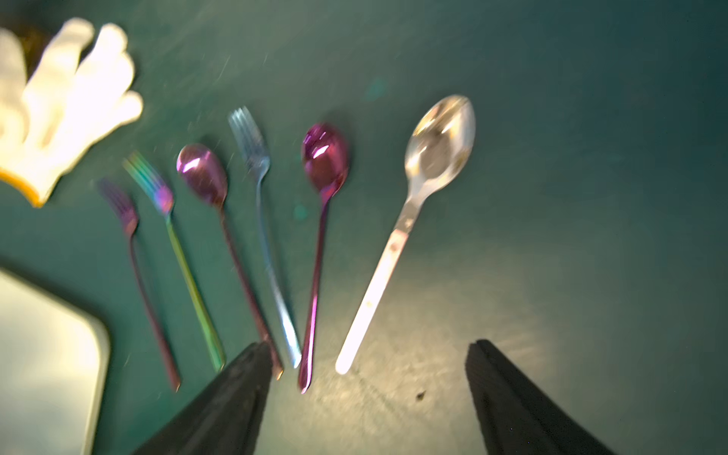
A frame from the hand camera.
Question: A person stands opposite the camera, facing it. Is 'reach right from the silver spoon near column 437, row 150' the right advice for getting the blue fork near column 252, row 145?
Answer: Yes.

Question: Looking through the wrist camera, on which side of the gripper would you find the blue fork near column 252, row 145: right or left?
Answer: Left.

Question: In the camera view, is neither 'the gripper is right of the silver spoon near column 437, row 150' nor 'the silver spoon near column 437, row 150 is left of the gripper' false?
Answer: No.

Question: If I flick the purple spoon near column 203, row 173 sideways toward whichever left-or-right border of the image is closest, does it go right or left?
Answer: Left.

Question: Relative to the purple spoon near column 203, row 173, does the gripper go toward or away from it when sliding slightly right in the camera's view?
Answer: Away from.

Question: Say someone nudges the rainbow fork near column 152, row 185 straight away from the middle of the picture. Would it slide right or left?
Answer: Left.

